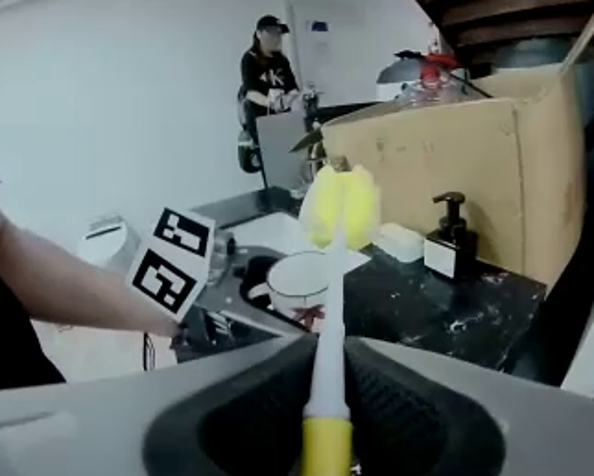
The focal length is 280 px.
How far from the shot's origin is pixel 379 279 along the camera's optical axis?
0.465 m

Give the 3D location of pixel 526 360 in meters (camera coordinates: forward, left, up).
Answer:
(0.329, -0.339, -0.200)

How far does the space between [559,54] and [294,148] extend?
119.2 cm

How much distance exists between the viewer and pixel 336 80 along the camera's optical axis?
2762 mm

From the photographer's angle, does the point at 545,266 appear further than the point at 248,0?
No

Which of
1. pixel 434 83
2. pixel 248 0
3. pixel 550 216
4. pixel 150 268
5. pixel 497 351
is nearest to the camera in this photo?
pixel 150 268

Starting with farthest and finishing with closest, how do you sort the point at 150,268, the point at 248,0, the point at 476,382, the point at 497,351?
the point at 248,0, the point at 497,351, the point at 150,268, the point at 476,382

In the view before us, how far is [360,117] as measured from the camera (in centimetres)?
77.0

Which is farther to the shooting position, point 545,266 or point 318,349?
point 545,266

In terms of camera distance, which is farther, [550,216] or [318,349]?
[550,216]

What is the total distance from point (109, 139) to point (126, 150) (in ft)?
0.534

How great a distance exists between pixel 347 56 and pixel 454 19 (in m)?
1.412

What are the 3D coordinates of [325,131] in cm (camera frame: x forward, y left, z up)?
(66.4, -6.9, 26.8)

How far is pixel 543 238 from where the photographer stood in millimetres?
341

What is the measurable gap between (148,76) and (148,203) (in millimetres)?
1074

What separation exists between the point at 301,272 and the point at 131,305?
192 mm

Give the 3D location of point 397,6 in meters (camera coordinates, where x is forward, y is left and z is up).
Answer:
(2.668, -1.226, 2.947)

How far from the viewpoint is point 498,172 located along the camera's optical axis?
32.7 cm

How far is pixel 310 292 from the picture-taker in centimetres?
25.6

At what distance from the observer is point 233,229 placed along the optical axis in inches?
31.49

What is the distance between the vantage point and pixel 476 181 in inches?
14.44

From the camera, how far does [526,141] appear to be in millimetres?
275

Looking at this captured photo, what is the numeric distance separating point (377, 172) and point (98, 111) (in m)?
2.369
